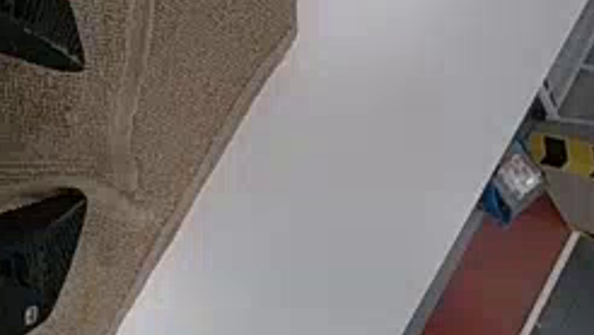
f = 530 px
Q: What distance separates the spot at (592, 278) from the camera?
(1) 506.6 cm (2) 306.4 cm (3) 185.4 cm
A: 2
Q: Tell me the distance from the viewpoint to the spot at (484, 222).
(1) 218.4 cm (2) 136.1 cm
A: 1
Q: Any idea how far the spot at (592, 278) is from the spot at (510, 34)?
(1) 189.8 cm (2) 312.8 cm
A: 2
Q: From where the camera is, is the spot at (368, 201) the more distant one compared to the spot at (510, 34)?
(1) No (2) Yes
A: 1
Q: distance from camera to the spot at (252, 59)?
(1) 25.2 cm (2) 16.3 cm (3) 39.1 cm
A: 1
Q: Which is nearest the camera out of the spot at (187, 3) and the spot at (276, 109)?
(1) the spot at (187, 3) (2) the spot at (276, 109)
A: 1
